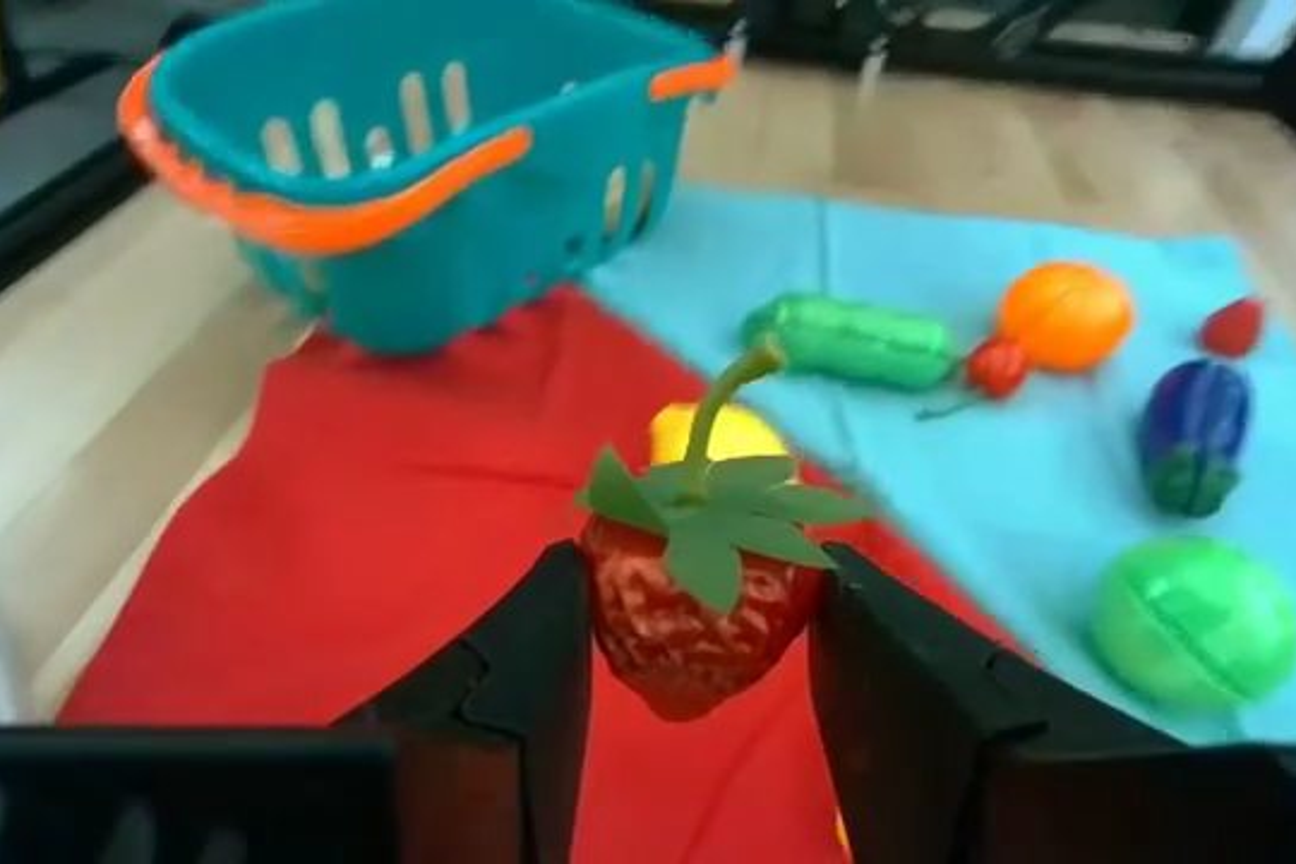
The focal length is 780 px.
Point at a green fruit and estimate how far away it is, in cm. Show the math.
Position in the image: (1196, 625)
Endpoints: (1198, 538), (1198, 709)
Apparent size = 709 - 538 = 171 px
Real size: about 4.7 cm
Depth = focal length * real size / apparent size = 780 * 4.7 / 171 = 21.4 cm
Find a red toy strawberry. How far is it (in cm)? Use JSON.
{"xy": [699, 550], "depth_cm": 9.1}
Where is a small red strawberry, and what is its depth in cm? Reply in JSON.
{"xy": [1232, 327], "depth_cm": 34.8}
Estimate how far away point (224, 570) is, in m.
0.235
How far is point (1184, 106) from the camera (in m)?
0.578
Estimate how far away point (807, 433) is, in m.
0.299
